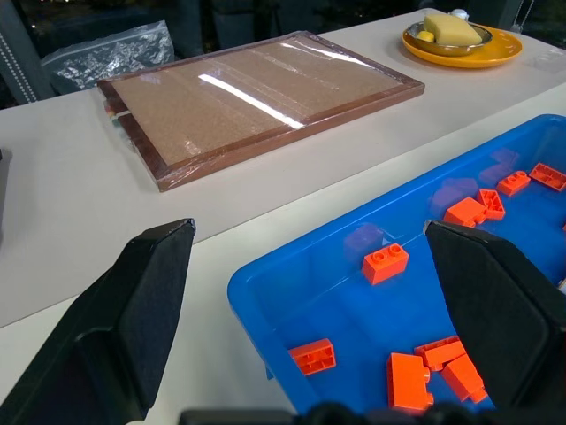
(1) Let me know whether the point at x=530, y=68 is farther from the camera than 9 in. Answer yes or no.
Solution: Yes
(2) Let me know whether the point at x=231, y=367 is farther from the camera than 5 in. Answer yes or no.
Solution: Yes
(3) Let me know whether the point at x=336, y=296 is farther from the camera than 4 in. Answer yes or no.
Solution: Yes
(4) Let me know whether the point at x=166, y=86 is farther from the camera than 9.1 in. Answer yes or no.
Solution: Yes
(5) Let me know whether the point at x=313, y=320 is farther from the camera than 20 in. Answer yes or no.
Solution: No
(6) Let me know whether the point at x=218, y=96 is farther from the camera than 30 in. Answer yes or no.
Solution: No
